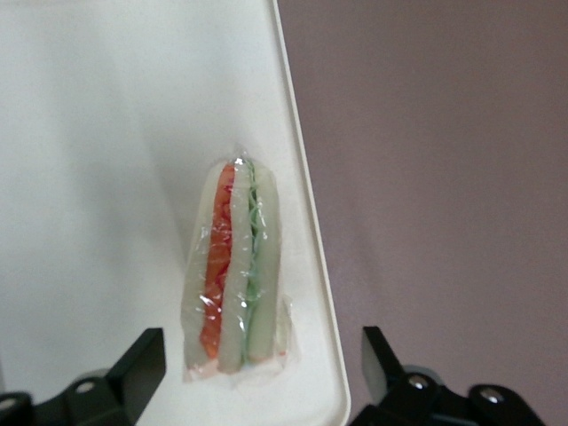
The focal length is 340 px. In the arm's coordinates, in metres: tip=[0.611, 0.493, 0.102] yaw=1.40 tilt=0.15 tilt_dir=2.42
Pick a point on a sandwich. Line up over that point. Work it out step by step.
Sandwich: at (235, 276)
Spot straight below the gripper: (265, 310)
Gap right in the picture ~ -0.016 m
Gap up in the picture ~ 0.021 m
Picture right, in the arm's axes = (cos(yaw), sin(yaw)) = (cos(1.40), sin(1.40)) = (0.170, 0.985)
Picture up, in the arm's axes = (-sin(yaw), cos(yaw)) = (-0.985, 0.170)
Move = gap right * picture right + gap up * picture up = -0.016 * (0.170, 0.985) + 0.021 * (-0.985, 0.170) = (-0.023, -0.012) m
New position = tip + move = (0.611, 0.493) + (-0.023, -0.012) = (0.588, 0.481) m
Distance to move = sqrt((-0.023)**2 + (-0.012)**2) = 0.026 m
Lined up before moving (within 0.02 m)? 0.026 >= 0.02, so no
